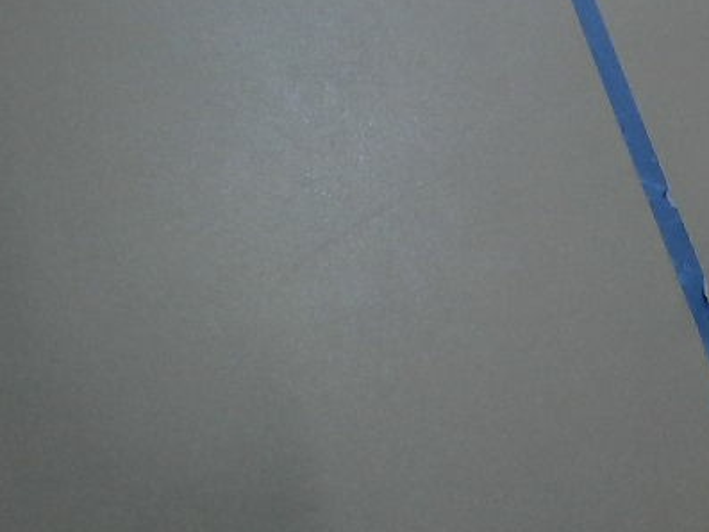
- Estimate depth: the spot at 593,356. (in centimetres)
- approx. 27.5 centimeters
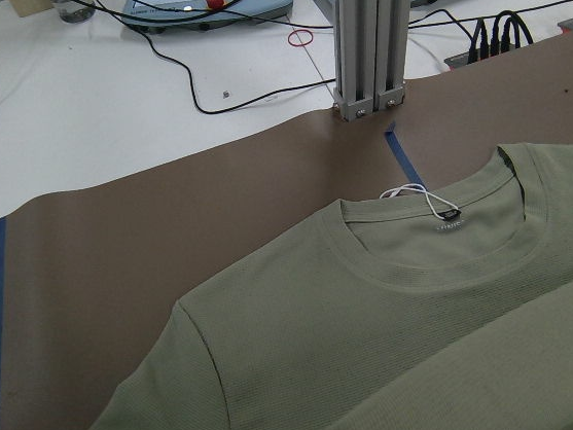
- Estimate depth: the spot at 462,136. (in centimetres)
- approx. 46.5 centimeters
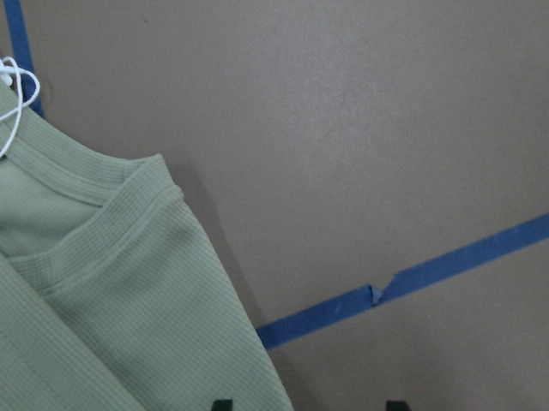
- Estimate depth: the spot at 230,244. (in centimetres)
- approx. 17.8 centimeters
